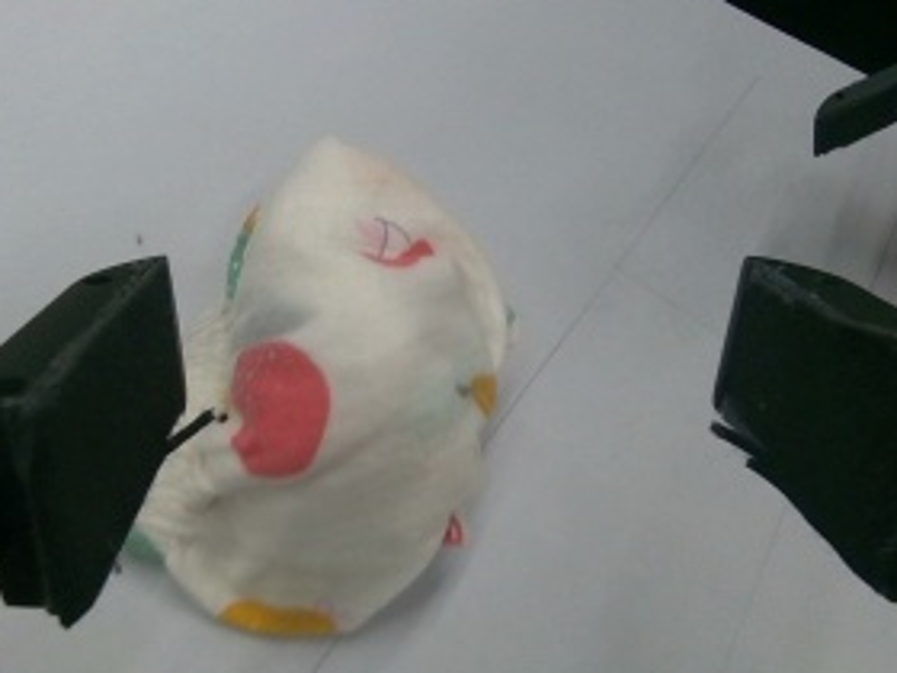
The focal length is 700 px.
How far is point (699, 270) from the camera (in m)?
0.286
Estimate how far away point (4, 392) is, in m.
0.070
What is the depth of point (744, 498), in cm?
23.2
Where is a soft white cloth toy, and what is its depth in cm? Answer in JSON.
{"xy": [344, 357], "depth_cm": 15.5}
